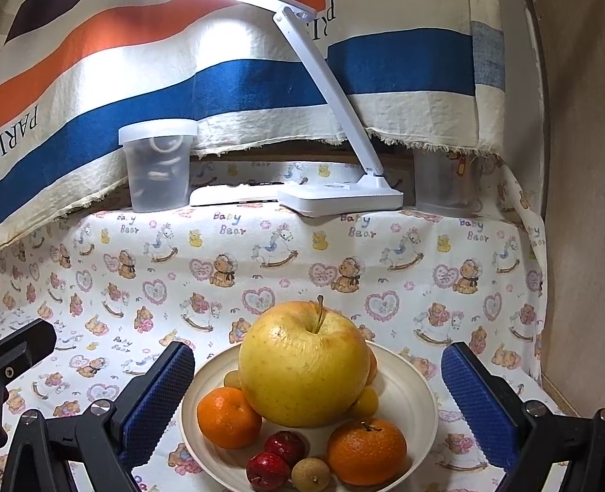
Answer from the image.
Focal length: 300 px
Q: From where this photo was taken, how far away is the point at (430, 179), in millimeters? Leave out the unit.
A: 313
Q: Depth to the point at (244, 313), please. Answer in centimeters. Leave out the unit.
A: 32.0
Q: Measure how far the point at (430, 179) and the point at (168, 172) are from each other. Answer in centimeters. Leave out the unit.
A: 30.3
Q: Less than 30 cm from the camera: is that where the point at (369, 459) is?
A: yes
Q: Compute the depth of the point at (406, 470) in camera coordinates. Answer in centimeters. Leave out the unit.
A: 13.6
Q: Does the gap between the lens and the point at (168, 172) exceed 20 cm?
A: yes
